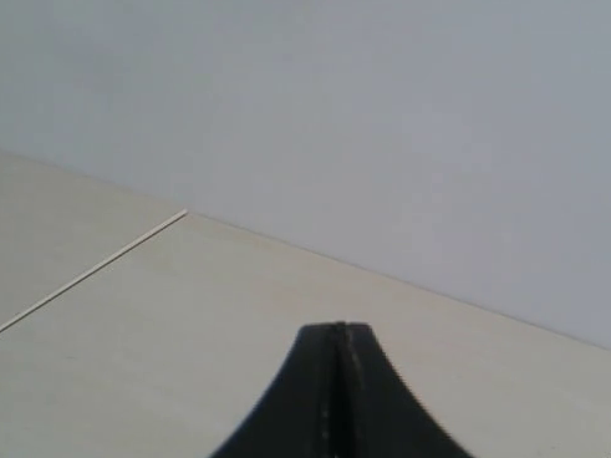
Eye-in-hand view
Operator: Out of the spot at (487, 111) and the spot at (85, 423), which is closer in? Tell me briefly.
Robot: The spot at (85, 423), I think.
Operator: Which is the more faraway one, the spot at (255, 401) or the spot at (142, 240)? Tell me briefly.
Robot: Probably the spot at (142, 240).
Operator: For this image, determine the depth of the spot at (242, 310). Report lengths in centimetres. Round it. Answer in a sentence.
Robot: Its depth is about 60 centimetres.
